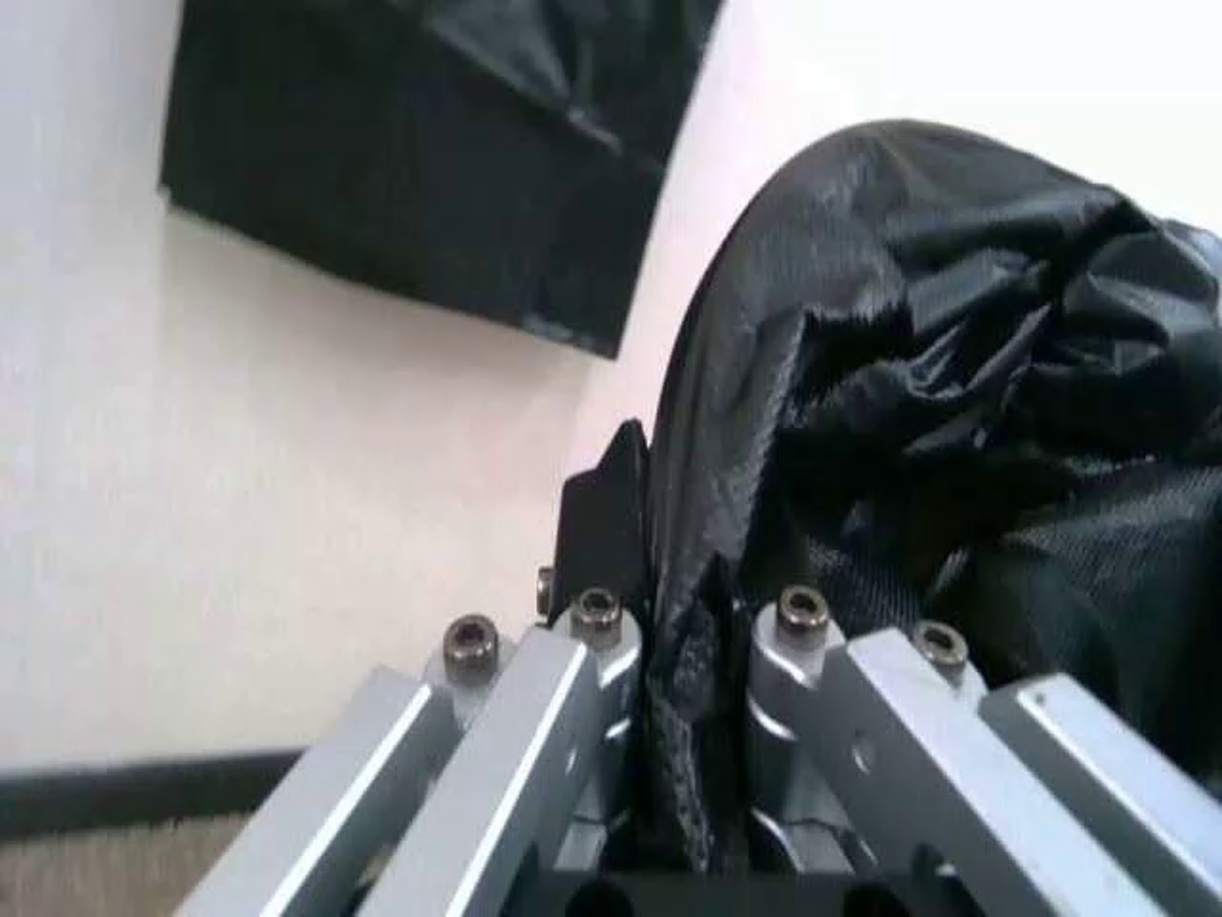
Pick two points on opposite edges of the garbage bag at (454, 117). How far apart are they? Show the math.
Actual span ≈ 29.3 cm
Opposite edges: (179, 37), (660, 177)
Span in the image = √((660 - 179)² + (177 - 37)²) = 501 px
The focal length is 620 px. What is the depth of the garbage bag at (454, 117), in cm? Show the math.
Distance = focal length · actual span / span in the image = 620 · 29.3 / 501 = 36.3 cm
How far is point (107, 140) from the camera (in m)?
0.325
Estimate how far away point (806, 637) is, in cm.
8.7
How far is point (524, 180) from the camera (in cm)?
40.0
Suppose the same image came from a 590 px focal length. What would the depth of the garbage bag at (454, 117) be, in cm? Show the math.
Distance = focal length · actual span / span in the image = 590 · 29.3 / 501 = 34.5 cm
